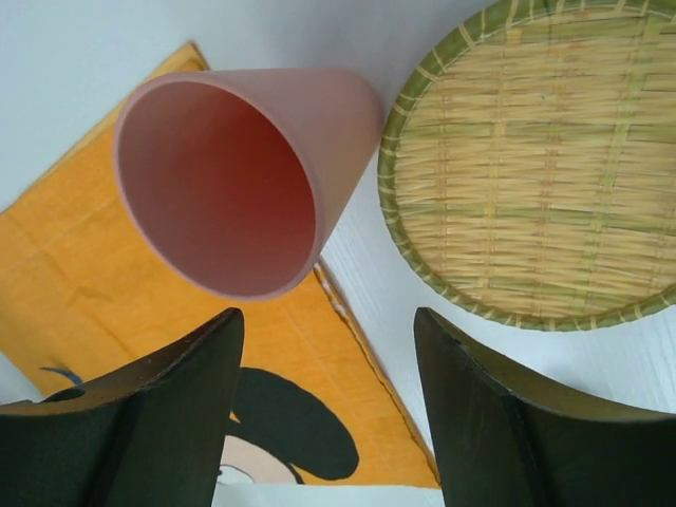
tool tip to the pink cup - 98 millimeters
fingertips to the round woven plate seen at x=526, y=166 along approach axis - 94 millimeters
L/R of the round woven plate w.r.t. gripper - right
